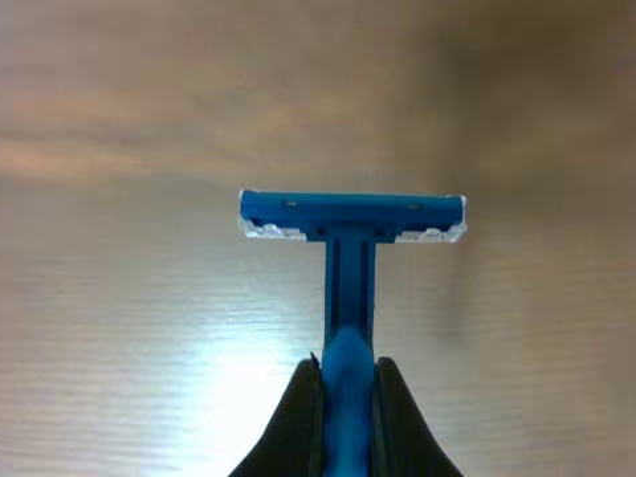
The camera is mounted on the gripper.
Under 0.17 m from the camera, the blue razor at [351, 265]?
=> Yes
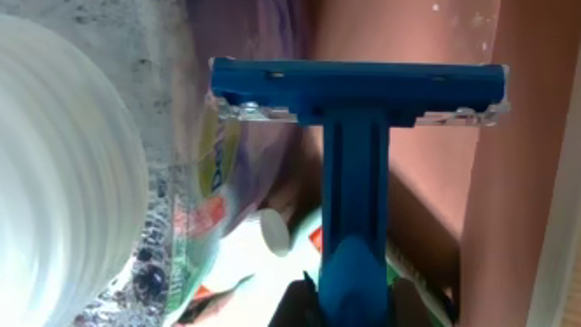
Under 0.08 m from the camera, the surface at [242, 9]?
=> No
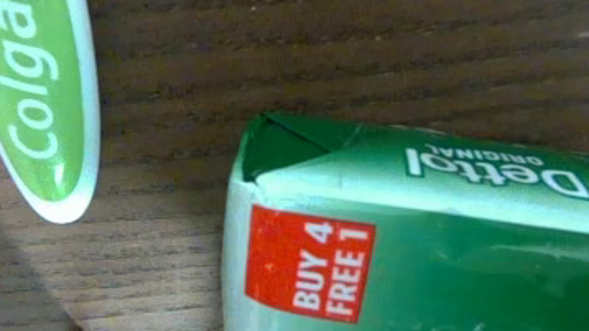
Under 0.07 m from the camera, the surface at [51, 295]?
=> No
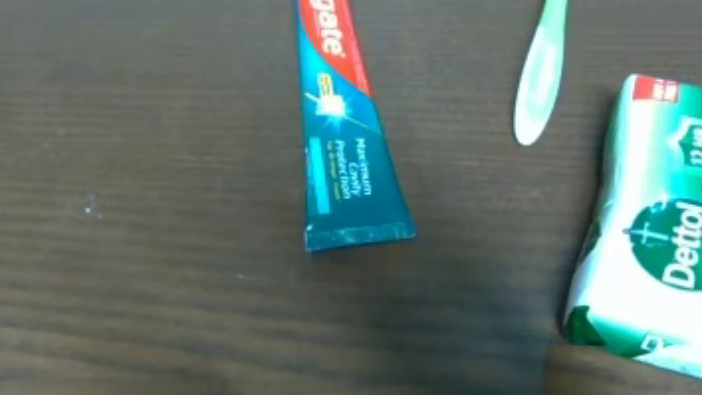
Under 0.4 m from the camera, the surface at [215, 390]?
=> Yes
